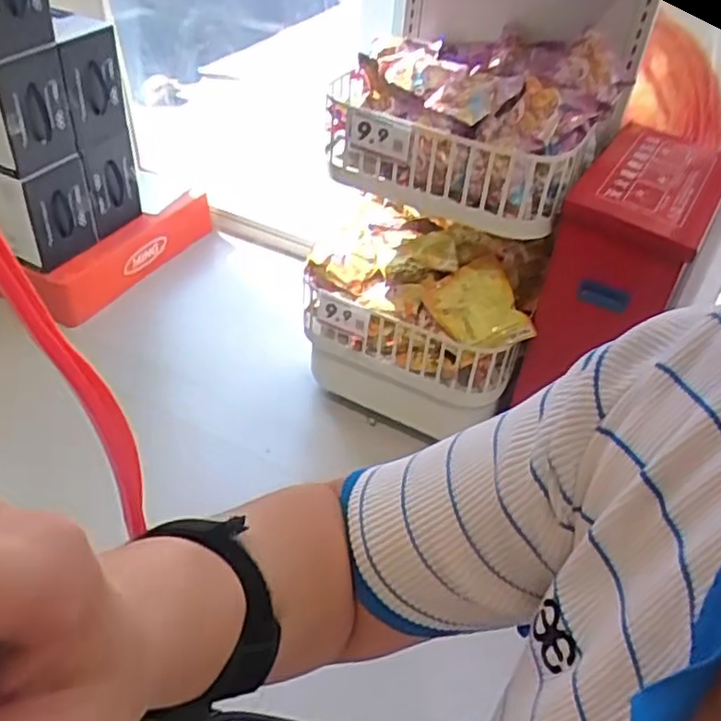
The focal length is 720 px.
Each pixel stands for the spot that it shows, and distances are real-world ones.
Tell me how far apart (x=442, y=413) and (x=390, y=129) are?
505 mm

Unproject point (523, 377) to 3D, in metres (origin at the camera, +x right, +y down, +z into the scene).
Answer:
(0.279, 0.029, 1.239)

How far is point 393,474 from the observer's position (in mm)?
372

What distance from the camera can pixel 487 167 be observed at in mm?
1048

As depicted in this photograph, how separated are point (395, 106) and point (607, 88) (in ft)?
1.141

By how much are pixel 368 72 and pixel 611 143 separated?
436 millimetres

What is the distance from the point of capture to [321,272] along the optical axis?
1.305 meters

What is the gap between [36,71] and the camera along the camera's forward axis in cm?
132.7

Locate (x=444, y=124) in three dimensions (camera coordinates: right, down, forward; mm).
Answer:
(123, -346, 1055)

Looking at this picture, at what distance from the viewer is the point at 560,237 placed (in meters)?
1.096

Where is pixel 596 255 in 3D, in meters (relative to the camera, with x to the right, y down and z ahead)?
(0.342, -0.152, 1.047)

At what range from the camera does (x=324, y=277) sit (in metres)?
1.305

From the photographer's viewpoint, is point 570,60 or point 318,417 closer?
point 570,60

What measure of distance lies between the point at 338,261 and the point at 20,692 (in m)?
1.189

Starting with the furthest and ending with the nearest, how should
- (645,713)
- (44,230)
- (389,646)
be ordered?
(44,230)
(389,646)
(645,713)

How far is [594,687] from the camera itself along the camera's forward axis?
262mm

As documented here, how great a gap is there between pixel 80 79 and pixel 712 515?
4.917 ft

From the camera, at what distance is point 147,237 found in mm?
1718

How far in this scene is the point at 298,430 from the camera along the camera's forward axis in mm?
1584

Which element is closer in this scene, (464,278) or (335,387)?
(464,278)

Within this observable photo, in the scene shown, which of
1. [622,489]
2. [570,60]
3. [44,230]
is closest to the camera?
[622,489]

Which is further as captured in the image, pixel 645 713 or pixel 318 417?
pixel 318 417

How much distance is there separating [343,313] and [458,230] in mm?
256
